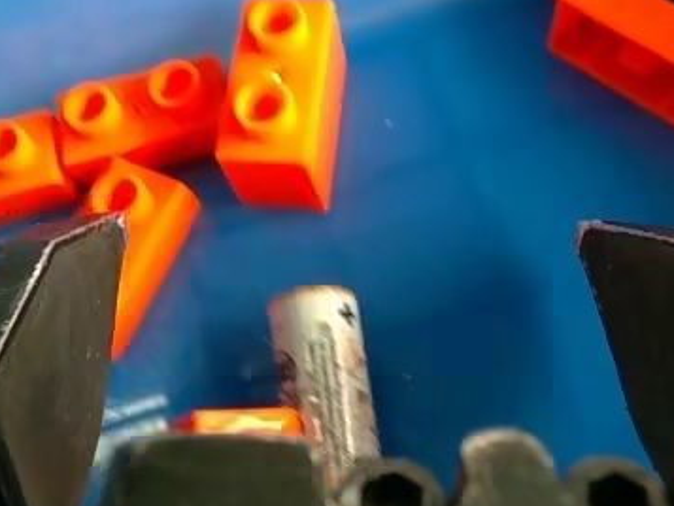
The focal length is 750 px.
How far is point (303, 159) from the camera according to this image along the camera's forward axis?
4.19 inches

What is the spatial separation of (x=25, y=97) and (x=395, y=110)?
0.066 meters

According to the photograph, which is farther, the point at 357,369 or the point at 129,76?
the point at 129,76

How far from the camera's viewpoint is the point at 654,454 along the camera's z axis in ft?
0.296

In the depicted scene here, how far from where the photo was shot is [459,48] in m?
0.131

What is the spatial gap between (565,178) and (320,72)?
0.139 feet

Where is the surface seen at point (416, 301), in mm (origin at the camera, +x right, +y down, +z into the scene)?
(12, 7, 115)

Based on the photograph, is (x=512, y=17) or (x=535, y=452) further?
(x=512, y=17)

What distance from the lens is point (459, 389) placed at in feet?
0.358

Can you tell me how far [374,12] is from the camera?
0.133 metres

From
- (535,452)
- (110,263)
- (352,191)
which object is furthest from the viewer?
(352,191)

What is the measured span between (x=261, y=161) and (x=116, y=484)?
0.203ft

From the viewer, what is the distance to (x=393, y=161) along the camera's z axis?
0.124 metres

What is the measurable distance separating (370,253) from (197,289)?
2.8 cm

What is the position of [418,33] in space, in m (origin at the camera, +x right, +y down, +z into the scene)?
(0.015, -0.040, 0.133)

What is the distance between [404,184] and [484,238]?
16 mm

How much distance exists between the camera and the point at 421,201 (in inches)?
4.75

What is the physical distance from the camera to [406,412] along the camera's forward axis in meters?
0.109

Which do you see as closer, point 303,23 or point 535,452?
point 535,452

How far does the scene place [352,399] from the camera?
3.87 inches

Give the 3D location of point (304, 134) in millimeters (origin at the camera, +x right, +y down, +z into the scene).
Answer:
(-5, -17, 108)

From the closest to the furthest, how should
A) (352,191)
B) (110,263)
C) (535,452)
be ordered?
(535,452) < (110,263) < (352,191)
